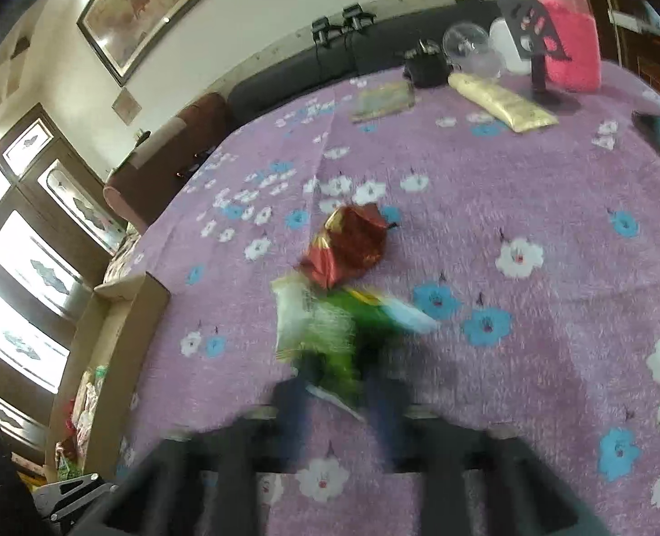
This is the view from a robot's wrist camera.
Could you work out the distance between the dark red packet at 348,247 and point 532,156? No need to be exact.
roughly 6 inches
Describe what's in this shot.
A two-jawed gripper reaches over a purple flowered cloth with shiny packets on it, with an open cardboard box to the left and a door with glass panels behind.
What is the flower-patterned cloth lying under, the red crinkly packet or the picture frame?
the red crinkly packet
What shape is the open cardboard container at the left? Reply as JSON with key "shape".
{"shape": "rectangular"}
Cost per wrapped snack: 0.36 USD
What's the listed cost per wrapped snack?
The listed cost is 0.36 USD per wrapped snack.
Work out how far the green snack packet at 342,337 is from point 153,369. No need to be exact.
8 inches or so.
